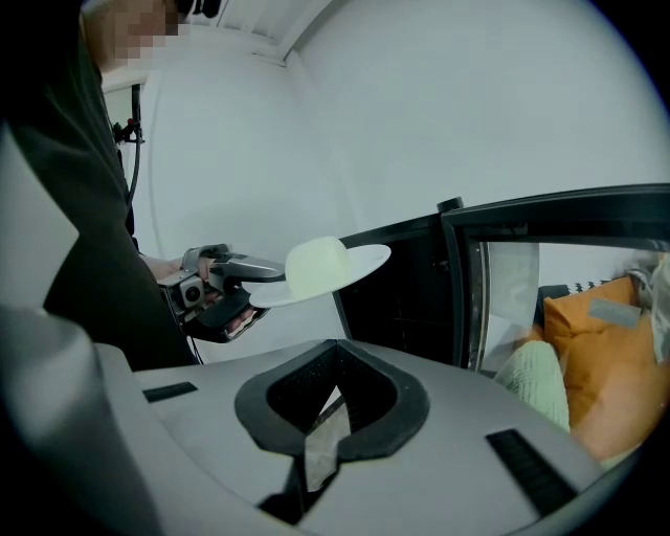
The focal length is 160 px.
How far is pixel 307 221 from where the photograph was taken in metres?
0.82

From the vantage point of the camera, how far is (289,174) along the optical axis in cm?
77.1

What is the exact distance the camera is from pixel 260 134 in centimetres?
67.2

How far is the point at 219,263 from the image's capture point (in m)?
0.18

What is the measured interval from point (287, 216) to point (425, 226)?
66.8 cm

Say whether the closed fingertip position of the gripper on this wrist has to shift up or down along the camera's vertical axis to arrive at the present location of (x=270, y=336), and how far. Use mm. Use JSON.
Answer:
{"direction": "down", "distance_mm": 272}

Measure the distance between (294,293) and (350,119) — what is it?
3.496 feet

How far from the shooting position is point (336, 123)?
794mm

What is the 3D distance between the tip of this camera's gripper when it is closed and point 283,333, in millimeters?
689

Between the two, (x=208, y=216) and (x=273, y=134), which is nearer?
(x=208, y=216)

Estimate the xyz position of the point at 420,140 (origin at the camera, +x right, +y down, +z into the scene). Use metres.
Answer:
(0.387, -0.572, 0.569)

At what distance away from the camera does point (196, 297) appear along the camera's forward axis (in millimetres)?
148

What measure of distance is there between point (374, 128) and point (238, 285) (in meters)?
0.96

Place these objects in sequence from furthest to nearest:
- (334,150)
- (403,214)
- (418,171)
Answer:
(334,150), (403,214), (418,171)

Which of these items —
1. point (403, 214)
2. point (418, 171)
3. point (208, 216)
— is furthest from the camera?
point (403, 214)

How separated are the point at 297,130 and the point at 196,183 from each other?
2.289 ft

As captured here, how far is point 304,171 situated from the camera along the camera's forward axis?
0.83m

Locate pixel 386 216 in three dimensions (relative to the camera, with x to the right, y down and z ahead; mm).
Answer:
(271, -262, 808)

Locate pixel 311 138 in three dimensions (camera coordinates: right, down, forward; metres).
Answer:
(-0.161, -0.827, 0.871)

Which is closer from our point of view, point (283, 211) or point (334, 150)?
point (283, 211)

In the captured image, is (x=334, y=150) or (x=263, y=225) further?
(x=334, y=150)

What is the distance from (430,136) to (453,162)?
0.16 metres

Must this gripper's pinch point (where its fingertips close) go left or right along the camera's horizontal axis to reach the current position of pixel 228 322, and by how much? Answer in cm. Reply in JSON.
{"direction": "left", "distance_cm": 11.5}

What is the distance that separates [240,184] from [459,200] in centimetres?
79.9

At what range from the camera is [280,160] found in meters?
0.74

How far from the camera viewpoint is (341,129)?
0.79 metres

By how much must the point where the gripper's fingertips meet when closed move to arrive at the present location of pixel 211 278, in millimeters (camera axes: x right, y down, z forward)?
(-159, -34, 74)
